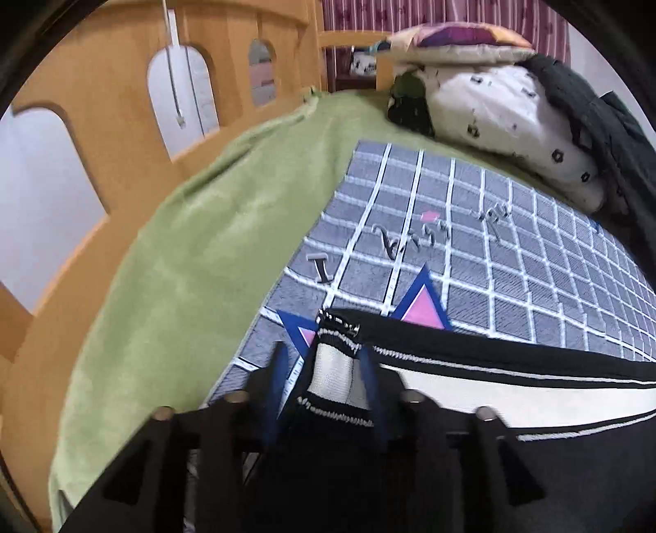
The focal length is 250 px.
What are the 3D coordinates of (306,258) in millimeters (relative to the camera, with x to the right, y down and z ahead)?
(-14, -21, 205)

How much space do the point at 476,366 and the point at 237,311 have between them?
167 mm

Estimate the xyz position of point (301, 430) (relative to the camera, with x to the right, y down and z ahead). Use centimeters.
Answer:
(-1.1, 7.3, 11.2)

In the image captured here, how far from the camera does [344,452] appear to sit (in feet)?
0.342

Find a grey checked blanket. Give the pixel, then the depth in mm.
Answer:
(492, 254), 203 mm

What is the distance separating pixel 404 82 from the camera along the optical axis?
39.1cm

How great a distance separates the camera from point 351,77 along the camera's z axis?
1101 millimetres

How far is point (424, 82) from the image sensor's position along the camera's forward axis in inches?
13.63

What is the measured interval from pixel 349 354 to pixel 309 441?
5.1 cm

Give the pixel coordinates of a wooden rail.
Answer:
(102, 123)

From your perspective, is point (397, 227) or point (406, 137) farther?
point (406, 137)

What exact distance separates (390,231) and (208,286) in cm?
16.9

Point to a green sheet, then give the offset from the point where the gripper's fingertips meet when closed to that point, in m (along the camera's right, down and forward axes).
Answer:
(184, 245), offset (-0.138, -0.073, 0.092)

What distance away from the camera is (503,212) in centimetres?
24.1

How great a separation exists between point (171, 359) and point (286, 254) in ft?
0.411

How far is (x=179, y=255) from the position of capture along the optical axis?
0.706ft

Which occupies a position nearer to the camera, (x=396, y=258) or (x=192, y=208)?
(x=396, y=258)

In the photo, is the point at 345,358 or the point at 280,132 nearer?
the point at 345,358

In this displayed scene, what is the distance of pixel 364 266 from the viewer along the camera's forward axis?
199 millimetres

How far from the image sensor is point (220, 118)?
1.089 feet
